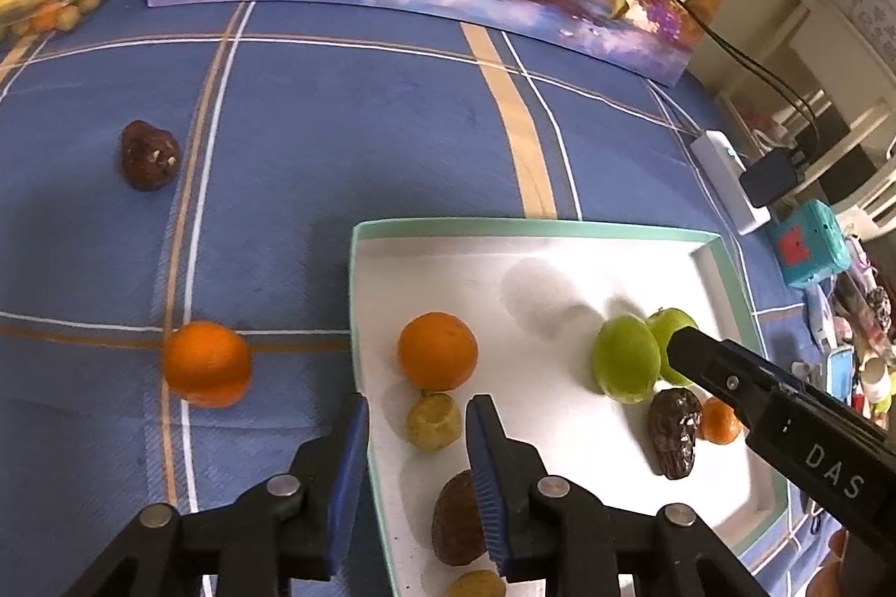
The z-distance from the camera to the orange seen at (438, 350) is 17.2 centimetres.
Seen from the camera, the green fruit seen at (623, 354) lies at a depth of 19.5 centimetres.
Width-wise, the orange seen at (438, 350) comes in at 3.3 centimetres.
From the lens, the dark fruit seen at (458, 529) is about 14.8 centimetres away.
